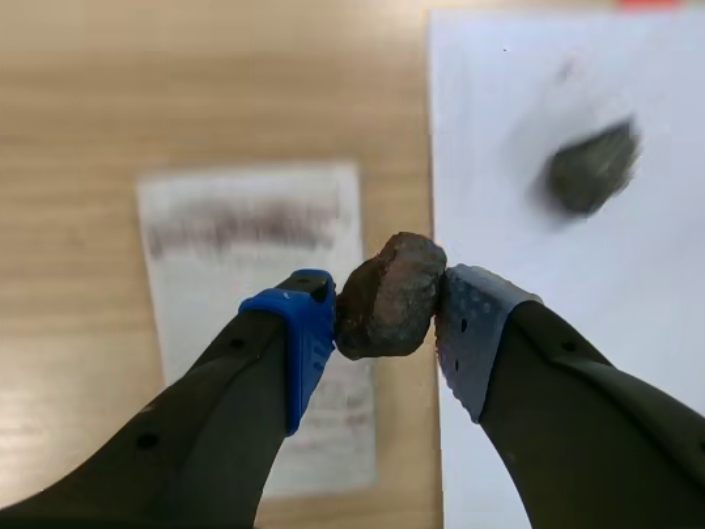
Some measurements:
| the spot at pixel column 134, row 83 camera range | 14.5 cm |
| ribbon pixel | not in frame |
| the spot at pixel column 389, row 448 camera depth | 17.0 cm |
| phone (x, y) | not in view |
